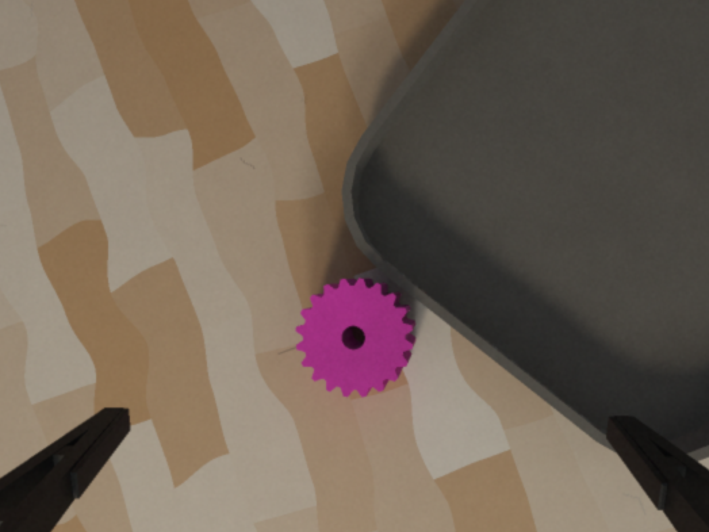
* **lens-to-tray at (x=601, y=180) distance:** 198 mm.
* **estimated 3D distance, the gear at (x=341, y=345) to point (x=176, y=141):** 101 mm.
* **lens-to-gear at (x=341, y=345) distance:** 190 mm.
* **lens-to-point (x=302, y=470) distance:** 214 mm.
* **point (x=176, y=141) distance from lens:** 224 mm.
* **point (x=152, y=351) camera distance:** 224 mm.
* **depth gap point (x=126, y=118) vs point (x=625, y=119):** 30 mm.
